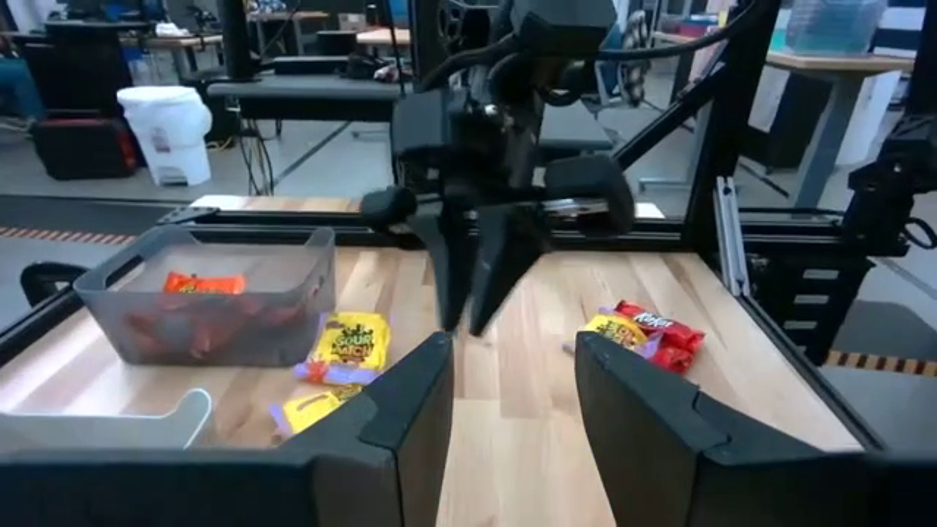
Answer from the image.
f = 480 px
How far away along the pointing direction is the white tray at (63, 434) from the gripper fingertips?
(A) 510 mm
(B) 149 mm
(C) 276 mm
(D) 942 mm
(B)
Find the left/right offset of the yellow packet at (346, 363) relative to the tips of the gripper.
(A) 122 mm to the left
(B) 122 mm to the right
(A)
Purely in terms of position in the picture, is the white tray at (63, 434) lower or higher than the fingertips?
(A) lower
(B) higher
(A)
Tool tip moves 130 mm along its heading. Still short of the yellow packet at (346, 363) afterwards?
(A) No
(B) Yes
(B)
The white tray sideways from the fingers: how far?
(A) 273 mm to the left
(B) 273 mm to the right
(A)
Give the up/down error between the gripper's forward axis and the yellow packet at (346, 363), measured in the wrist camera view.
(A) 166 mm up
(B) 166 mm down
(B)
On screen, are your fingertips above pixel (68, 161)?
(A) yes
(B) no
(B)
